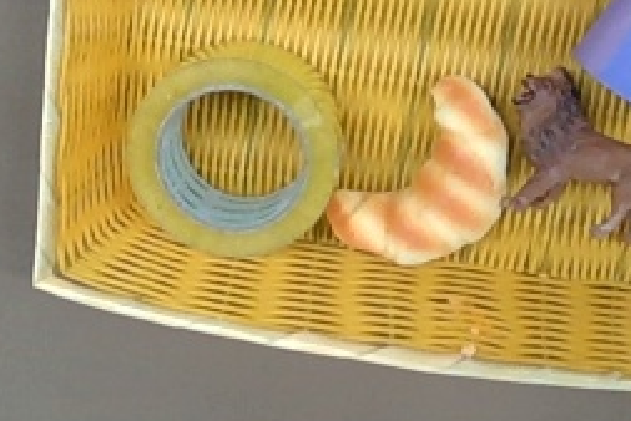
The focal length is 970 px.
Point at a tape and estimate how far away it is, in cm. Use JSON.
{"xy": [225, 222], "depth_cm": 52.9}
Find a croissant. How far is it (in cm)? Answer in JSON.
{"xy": [417, 222], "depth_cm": 52.9}
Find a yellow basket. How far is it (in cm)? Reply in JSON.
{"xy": [547, 302], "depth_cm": 55.1}
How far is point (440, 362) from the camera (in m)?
0.51
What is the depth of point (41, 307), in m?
0.59
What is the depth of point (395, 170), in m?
0.56
